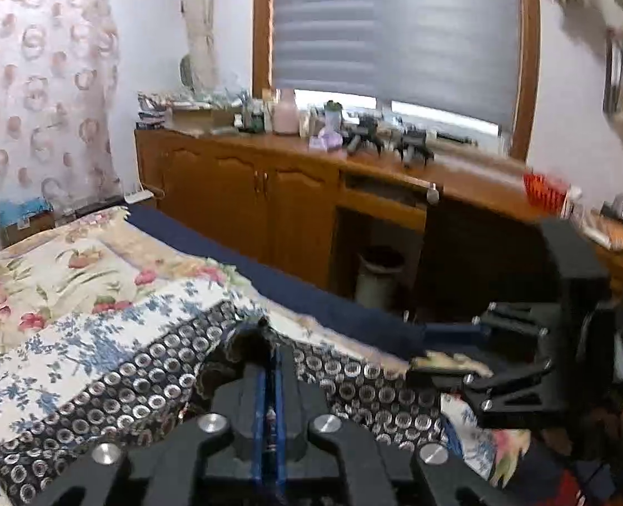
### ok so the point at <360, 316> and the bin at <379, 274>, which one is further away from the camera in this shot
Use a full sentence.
Between the point at <360, 316> and the bin at <379, 274>, the one lying at greater depth is the bin at <379, 274>.

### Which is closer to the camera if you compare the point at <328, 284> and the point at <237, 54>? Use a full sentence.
Of the point at <328, 284> and the point at <237, 54>, the shallower in depth is the point at <328, 284>.

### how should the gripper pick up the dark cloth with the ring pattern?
pinch a raised fold of it and lift slowly so the bedding underneath doesn't come along.

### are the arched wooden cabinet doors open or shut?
shut

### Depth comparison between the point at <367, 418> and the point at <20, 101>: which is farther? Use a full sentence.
In terms of distance to the camera, between the point at <367, 418> and the point at <20, 101> the larger belongs to the point at <20, 101>.

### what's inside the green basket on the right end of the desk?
the basket there is red, not green.

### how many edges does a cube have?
twelve

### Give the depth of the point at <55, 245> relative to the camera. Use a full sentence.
From where the picture was taken, the point at <55, 245> is about 1.046 m away.

